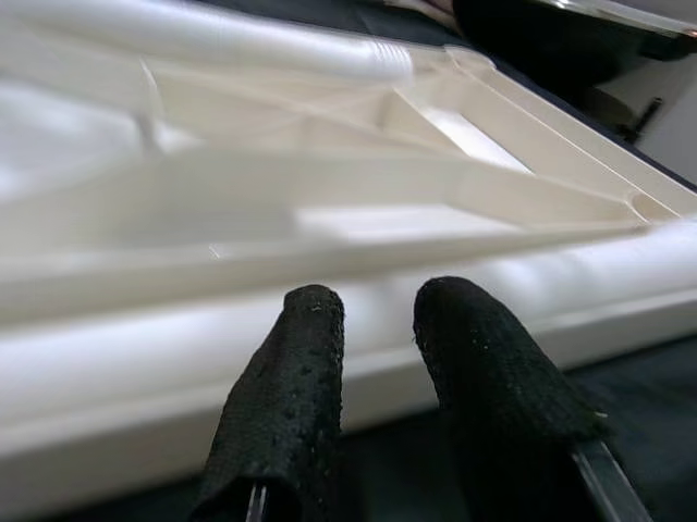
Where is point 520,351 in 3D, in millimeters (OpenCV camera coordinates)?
(24, 13, 67)

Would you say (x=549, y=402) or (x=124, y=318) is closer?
(x=549, y=402)

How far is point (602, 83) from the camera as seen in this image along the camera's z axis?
2.783ft

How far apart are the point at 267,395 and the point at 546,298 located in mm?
127

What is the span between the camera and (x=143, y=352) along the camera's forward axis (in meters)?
0.10

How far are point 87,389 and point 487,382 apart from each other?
83 millimetres

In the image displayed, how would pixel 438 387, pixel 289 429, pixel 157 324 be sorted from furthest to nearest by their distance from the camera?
pixel 157 324, pixel 438 387, pixel 289 429

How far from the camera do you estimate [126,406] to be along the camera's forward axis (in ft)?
0.31

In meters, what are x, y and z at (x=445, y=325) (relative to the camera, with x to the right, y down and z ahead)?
(0.017, 0.012, 0.083)

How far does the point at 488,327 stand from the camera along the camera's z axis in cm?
7.3

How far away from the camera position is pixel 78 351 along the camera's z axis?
10.0 centimetres

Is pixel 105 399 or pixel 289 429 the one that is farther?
pixel 105 399

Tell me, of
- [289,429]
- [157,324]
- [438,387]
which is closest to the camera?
[289,429]

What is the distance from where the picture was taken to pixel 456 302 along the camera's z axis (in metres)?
0.08

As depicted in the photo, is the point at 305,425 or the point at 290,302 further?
the point at 290,302

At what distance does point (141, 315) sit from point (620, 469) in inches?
4.03

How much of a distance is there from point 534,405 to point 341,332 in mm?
40

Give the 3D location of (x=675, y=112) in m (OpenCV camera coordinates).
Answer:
(0.590, -0.278, 0.824)

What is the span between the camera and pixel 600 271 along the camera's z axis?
6.98 inches

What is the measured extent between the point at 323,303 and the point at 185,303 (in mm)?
46

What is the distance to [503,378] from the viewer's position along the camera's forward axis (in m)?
0.06

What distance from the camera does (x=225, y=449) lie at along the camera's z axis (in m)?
0.06

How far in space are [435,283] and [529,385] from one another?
0.04 m
